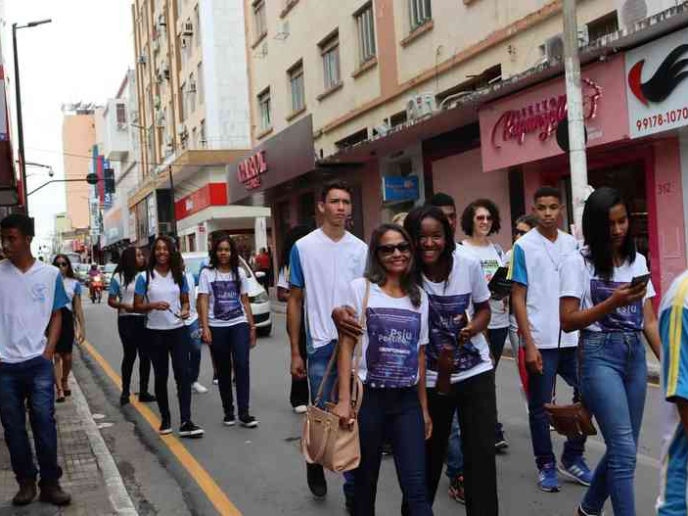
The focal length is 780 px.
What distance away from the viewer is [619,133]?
11620 millimetres

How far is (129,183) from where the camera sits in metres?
69.1

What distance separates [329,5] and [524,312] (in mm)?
18977

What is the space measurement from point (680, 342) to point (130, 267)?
754 cm

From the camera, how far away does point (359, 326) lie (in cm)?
366

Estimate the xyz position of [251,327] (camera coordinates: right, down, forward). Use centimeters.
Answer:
(-88, 66, 742)

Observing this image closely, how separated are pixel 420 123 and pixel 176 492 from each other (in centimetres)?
1165

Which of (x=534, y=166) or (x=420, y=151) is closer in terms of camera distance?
(x=534, y=166)

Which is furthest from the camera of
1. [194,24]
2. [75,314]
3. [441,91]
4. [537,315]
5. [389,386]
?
[194,24]

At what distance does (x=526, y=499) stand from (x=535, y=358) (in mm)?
909

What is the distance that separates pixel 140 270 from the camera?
8.65 metres

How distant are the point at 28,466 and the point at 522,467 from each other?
3406 millimetres

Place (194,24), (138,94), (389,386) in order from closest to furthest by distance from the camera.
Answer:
(389,386), (194,24), (138,94)

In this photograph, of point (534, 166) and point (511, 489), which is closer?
point (511, 489)

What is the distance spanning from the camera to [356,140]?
22.0 metres

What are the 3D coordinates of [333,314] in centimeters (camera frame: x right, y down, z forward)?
(-5, 27, 374)

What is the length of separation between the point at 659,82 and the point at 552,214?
6.97 metres

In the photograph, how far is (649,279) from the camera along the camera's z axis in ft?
12.5

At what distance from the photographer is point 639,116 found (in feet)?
36.9

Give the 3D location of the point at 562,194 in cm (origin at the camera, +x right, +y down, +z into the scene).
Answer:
(396, -115, 1414)

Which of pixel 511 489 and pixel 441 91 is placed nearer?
pixel 511 489

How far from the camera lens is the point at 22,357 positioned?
5093 millimetres

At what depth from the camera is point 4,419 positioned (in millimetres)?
5113
